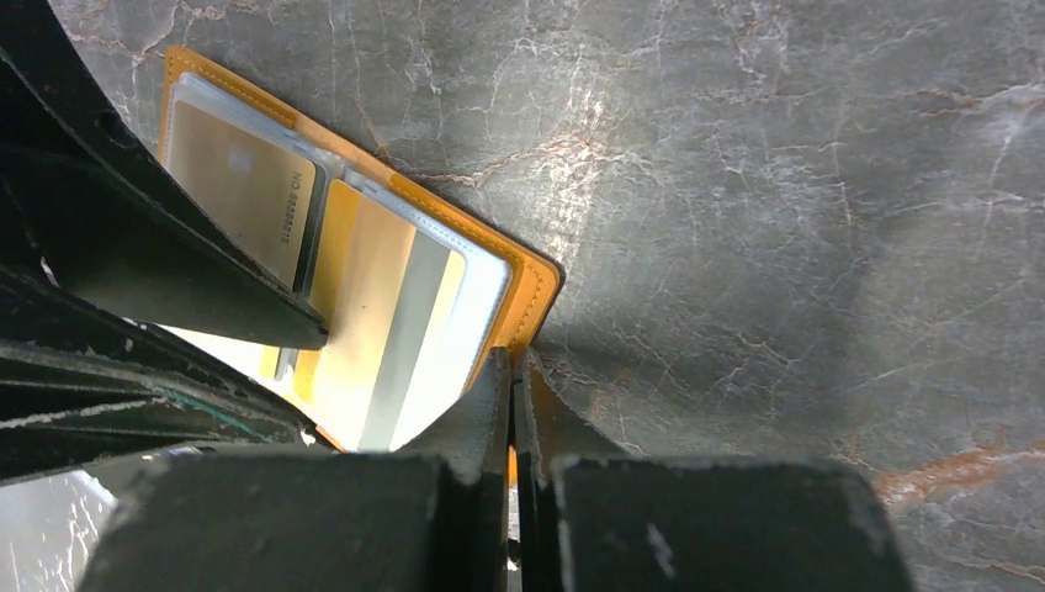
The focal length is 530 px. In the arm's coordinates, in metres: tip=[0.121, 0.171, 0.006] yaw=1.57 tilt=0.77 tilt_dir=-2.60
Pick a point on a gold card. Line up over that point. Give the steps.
Gold card: at (244, 178)
Where the gripper would land: (521, 352)
Gap right in the picture ≈ -0.094 m
Gap up in the picture ≈ 0.049 m
Picture right, in the arm's axes = (cos(yaw), sin(yaw)) = (cos(1.57), sin(1.57)) = (0.001, 1.000)
Picture up, in the arm's axes = (-sin(yaw), cos(yaw)) = (-1.000, 0.001)
Move = gap right × picture right + gap up × picture up = -0.094 × (0.001, 1.000) + 0.049 × (-1.000, 0.001) = (-0.049, -0.094) m
New position = tip + move = (0.121, 0.171) + (-0.049, -0.094) = (0.072, 0.077) m
Length of the move = √((-0.049)² + (-0.094)²) = 0.106 m
Lined up to begin with (within 0.02 m)? 0.106 ≥ 0.02, so no
